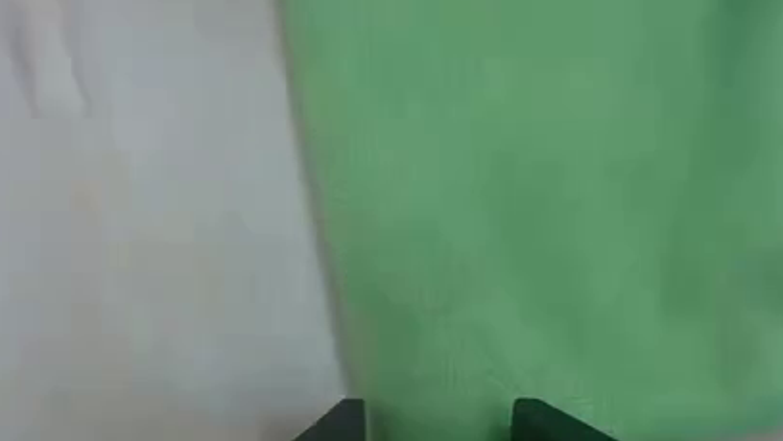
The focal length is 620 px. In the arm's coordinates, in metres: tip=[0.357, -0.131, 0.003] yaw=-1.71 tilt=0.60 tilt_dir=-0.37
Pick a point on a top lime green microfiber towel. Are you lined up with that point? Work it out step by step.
Top lime green microfiber towel: pixel (649, 158)
Spot straight below the gripper: (425, 424)
Error right in the image ~ 0.053 m
Error up in the image ~ 0.061 m
Image right, in the arm's axes = (cos(yaw), sin(yaw)) = (cos(-1.71), sin(-1.71)) = (-0.139, -0.990)
Image up, in the arm's axes = (-sin(yaw), cos(yaw)) = (0.990, -0.139)
Move = error right * image right + error up * image up = 0.053 * (-0.139, -0.990) + 0.061 * (0.990, -0.139) = (0.053, -0.061) m
Goal = tip + move = (0.357, -0.131) + (0.053, -0.061) = (0.410, -0.192) m
Distance to move = sqrt(0.053**2 + (-0.061)**2) = 0.081 m
Lined up (within 0.02 m)? 0.081 >= 0.02, so no
